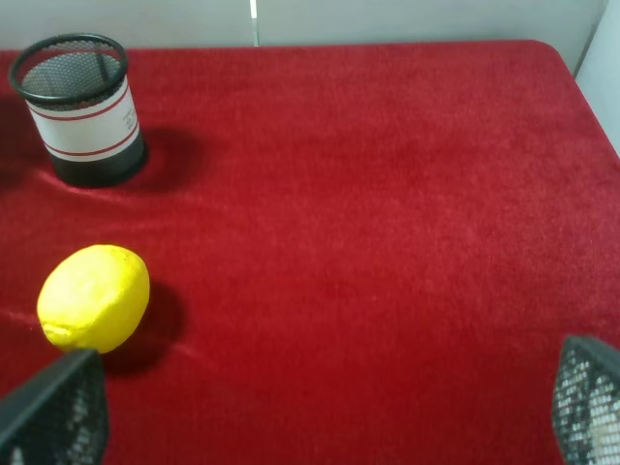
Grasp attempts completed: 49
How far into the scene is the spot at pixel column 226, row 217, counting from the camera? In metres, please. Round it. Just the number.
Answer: 0.48
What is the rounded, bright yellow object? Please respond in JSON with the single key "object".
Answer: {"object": "lemon"}
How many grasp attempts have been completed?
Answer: A total of 49 grasp attempts have been completed.
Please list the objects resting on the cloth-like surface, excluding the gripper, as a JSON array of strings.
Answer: ["black mesh cup with a white label", "yellow lemon"]
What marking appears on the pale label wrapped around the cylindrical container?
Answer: The label is marked with red horizontal stripes near its upper and lower edges.
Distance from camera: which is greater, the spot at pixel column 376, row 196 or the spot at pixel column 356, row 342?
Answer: spot at pixel column 376, row 196
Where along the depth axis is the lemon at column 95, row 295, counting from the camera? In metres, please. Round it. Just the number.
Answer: 0.37
